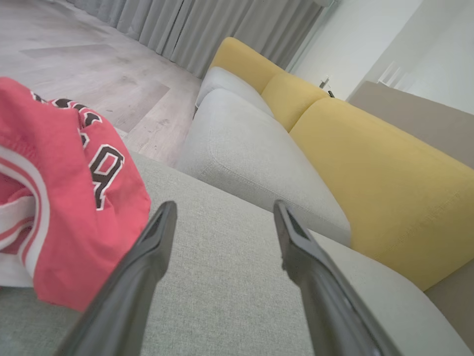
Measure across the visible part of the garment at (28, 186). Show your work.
Physical size ≈ 12.1 cm
Opposite edges: (28, 89), (28, 286)
Apparent size = 286 - 89 = 197 px
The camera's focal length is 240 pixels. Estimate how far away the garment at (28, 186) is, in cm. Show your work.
Distance = focal length · physical size / apparent size = 240 · 12.1 / 197 = 14.7 cm
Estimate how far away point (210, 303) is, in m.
0.224
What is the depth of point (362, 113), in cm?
114.9
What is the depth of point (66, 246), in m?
0.131
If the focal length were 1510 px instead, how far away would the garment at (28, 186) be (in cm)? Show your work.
Distance = focal length · physical size / apparent size = 1510 · 12.1 / 197 = 92.7 cm
